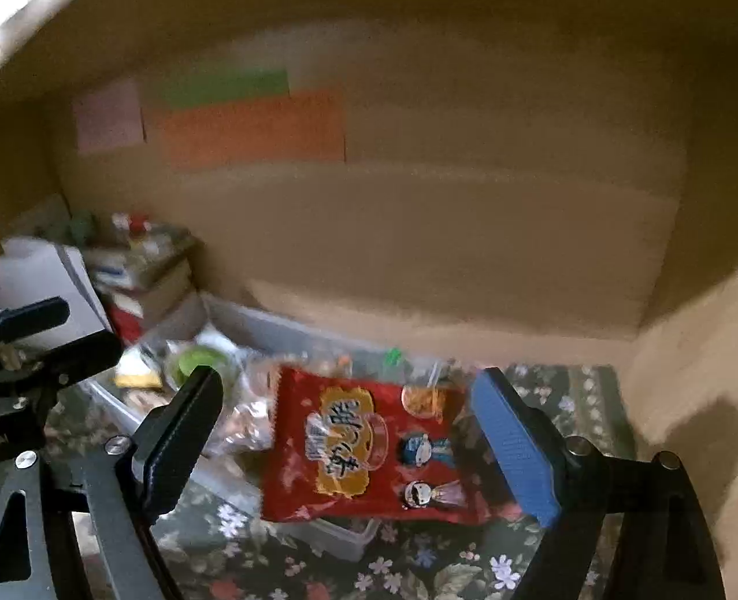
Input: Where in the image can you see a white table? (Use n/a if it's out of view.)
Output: n/a
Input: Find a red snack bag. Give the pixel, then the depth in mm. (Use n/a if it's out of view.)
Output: (374, 450), 176 mm
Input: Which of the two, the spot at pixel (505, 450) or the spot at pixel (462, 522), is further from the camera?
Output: The spot at pixel (462, 522).
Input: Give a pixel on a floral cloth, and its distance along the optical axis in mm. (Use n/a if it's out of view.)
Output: (414, 580), 187 mm
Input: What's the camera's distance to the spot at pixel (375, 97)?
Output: 254 mm.
